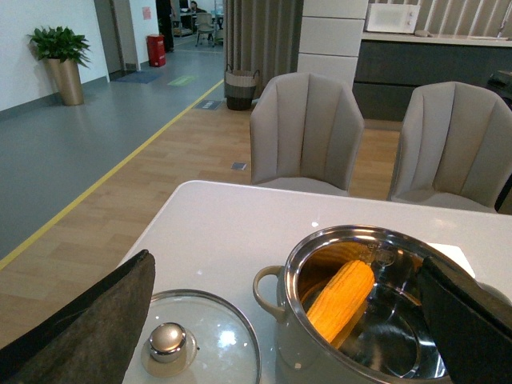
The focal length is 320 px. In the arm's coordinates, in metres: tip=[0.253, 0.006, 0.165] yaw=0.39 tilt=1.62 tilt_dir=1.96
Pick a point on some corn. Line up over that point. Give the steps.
Corn: pixel (344, 295)
Where the gripper would land: below the image
Gap right in the image ≈ 0.115 m
Gap up in the image ≈ 0.225 m
Image right, in the arm's axes = (cos(yaw), sin(yaw)) = (cos(0.39), sin(0.39)) = (0.925, 0.380)
Image up, in the arm's axes = (-sin(yaw), cos(yaw)) = (-0.380, 0.925)
Move = gap right × image right + gap up × image up = 0.115 × (0.925, 0.380) + 0.225 × (-0.380, 0.925) = (0.021, 0.252) m
Target = tip + move = (0.253, 0.006) + (0.021, 0.252) = (0.274, 0.258) m
Distance to move = √(0.021² + 0.252²) = 0.253 m
Lined up before moving (within 0.02 m)? 0.253 ≥ 0.02, so no
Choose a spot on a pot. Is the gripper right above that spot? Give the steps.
Pot: pixel (390, 346)
Where the gripper would land: below the image
Gap right in the image ≈ 0.175 m
Gap up in the image ≈ 0.191 m
Image right, in the arm's axes = (cos(yaw), sin(yaw)) = (cos(0.39), sin(0.39)) = (0.925, 0.380)
Image up, in the arm's axes = (-sin(yaw), cos(yaw)) = (-0.380, 0.925)
Move = gap right × image right + gap up × image up = 0.175 × (0.925, 0.380) + 0.191 × (-0.380, 0.925) = (0.089, 0.243) m
Target = tip + move = (0.253, 0.006) + (0.089, 0.243) = (0.342, 0.249) m
Distance to move = √(0.089² + 0.243²) = 0.259 m
Lined up (within 0.02 m)? 0.259 ≥ 0.02, so no
